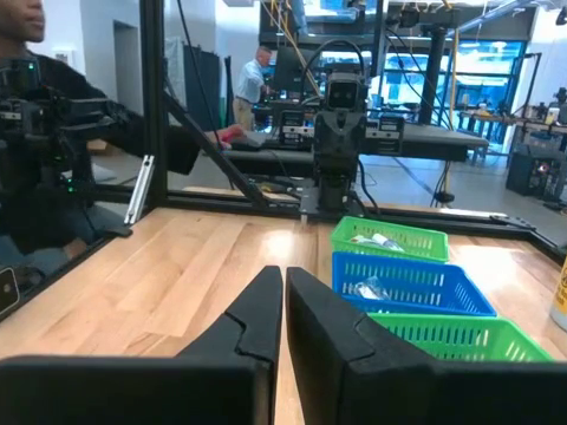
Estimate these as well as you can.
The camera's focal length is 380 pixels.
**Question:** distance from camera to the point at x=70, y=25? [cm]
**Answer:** 428.5

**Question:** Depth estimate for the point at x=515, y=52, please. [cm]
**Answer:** 458.8

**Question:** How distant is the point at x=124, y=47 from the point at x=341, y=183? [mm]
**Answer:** 5189

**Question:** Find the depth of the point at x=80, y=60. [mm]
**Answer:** 4390

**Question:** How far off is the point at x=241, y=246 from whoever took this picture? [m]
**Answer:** 0.625

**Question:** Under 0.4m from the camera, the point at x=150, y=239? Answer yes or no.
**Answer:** No.

